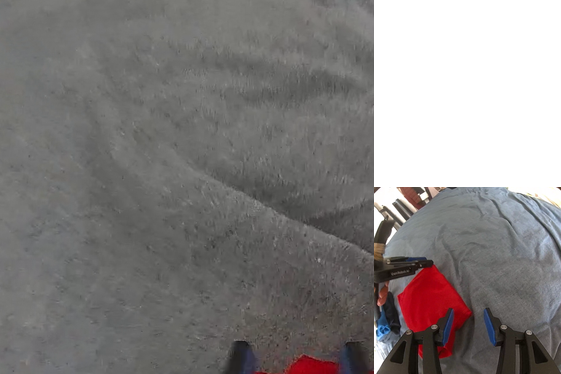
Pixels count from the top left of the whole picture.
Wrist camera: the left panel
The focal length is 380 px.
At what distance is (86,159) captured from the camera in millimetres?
192

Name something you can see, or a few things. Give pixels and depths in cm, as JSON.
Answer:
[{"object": "blue blanket", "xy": [238, 117], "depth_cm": 18.7}]

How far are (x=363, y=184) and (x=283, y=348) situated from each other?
0.08 m

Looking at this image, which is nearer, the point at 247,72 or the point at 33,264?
the point at 33,264

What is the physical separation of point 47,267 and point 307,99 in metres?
0.15

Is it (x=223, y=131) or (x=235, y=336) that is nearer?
(x=235, y=336)

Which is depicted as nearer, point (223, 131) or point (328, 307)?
point (328, 307)

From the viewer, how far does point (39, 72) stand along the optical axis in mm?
235

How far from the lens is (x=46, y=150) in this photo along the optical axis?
0.20 meters

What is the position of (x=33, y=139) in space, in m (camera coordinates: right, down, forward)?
(-0.090, -0.030, 0.207)

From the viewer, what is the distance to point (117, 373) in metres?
0.14

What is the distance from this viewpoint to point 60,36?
0.821 feet

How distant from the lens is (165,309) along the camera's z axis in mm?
149

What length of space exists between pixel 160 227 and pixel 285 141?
7.1cm

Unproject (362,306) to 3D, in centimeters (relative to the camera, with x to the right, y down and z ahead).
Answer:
(6.8, 4.7, 13.2)

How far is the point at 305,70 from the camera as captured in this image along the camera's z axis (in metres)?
0.20

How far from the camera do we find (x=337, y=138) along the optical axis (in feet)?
0.56

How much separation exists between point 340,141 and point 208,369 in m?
0.12
